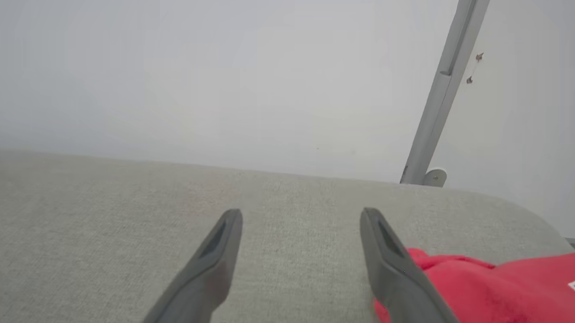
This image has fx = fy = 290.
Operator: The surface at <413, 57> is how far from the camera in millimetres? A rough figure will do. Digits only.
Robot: 450
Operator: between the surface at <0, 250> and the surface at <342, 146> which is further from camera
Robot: surface at <342, 146>
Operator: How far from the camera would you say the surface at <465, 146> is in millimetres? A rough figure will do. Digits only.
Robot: 574
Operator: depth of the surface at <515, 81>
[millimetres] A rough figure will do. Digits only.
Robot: 501
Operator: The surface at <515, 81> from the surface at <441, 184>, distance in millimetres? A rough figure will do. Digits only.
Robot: 239
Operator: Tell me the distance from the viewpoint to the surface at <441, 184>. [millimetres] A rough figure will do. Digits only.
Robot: 619
